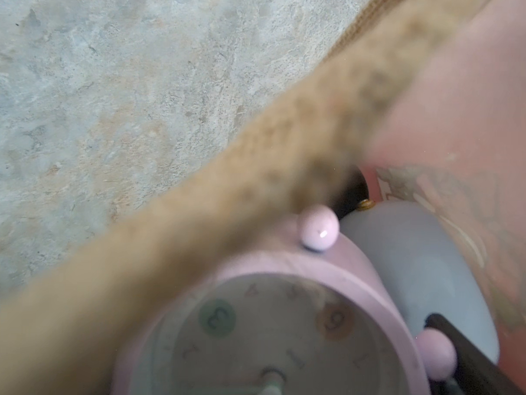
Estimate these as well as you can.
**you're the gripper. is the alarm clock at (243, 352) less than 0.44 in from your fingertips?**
Nope

